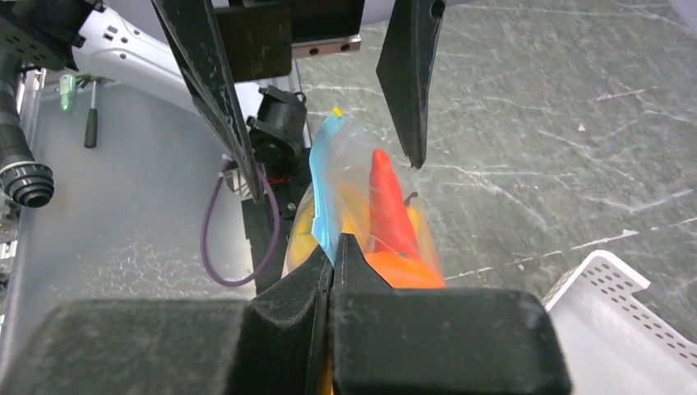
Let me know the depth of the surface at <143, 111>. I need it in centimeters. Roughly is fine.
about 66 centimeters

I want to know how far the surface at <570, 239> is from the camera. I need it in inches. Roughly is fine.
about 20 inches

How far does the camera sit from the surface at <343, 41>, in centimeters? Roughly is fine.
about 22 centimeters

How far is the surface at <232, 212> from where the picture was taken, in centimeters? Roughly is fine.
about 56 centimeters

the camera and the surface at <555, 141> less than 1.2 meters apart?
yes

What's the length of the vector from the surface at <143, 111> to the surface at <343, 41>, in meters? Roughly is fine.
about 0.59 meters

